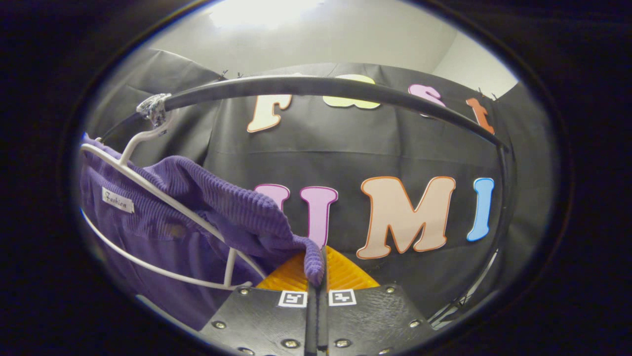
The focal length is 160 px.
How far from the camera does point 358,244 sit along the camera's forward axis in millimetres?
456

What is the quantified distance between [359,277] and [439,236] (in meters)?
0.53

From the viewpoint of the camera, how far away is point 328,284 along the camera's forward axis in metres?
0.08

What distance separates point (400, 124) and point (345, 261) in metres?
0.58

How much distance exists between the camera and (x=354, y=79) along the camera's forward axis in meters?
0.58

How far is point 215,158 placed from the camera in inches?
24.36

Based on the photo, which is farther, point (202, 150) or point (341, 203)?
point (202, 150)

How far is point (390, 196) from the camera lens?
0.43m

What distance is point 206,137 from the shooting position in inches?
23.95

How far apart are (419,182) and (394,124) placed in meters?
0.26

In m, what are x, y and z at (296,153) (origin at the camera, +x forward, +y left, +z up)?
(0.547, 0.078, 0.118)

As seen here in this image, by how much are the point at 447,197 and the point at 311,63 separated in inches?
40.52

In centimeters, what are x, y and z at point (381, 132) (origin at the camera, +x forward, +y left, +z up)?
(49.8, -22.8, 20.1)

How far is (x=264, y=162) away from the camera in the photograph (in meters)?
0.57

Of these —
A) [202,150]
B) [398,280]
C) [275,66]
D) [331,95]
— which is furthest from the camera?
[275,66]

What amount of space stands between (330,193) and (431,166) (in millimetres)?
369

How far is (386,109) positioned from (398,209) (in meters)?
0.43

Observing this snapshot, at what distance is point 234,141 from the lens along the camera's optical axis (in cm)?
62.5

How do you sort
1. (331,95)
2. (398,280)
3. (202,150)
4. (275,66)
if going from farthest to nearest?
1. (275,66)
2. (202,150)
3. (398,280)
4. (331,95)

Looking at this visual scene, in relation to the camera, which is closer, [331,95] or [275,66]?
[331,95]

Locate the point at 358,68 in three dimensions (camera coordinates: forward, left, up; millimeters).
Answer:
(604, -218, 687)

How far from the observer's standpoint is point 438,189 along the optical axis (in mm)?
408
